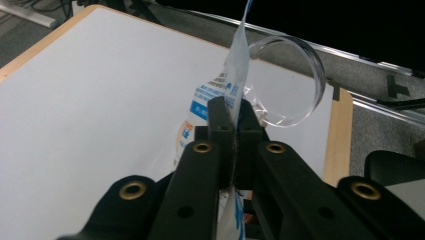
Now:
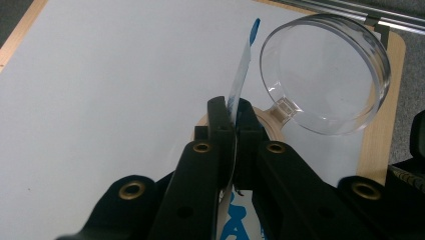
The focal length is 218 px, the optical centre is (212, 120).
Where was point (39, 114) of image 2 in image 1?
[32, 117]
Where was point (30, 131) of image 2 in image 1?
[18, 131]
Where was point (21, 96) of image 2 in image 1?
[18, 100]
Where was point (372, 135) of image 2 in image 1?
[332, 163]
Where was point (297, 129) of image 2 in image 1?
hidden
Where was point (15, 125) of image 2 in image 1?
[4, 124]
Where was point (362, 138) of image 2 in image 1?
[324, 164]
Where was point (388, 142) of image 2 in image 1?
[345, 170]
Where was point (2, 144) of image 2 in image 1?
out of view
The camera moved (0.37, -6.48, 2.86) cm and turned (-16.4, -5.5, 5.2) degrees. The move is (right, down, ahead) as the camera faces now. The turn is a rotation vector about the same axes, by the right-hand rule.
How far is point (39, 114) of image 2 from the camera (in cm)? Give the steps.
In image 1: (32, 117)
Lens distortion: small
Without the rotation = (32, 117) rotated by (16.4, 5.5, -5.2) degrees = (57, 70)
Parallax in y = 70 - 114 = -44 px
Pixels from centre = 70 - 120 = -50 px
Depth = (focal length × move down - pixels from centre × move ahead) / parallax = (218 × (-6.48) - (-50) × 2.86) / (-44) = (-1412.64 - (-143)) / (-44) = -1269.64 / (-44) = 28.9 cm
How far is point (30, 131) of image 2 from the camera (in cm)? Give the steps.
In image 1: (18, 131)
Lens distortion: small
Without the rotation = (18, 131) rotated by (16.4, 5.5, -5.2) degrees = (49, 85)
Parallax in y = 85 - 131 = -46 px
Pixels from centre = 85 - 120 = -35 px
Depth = (focal length × move down - pixels from centre × move ahead) / parallax = (218 × (-6.48) - (-35) × 2.86) / (-46) = (-1412.64 - (-100.1)) / (-46) = -1312.54 / (-46) = 28.5 cm
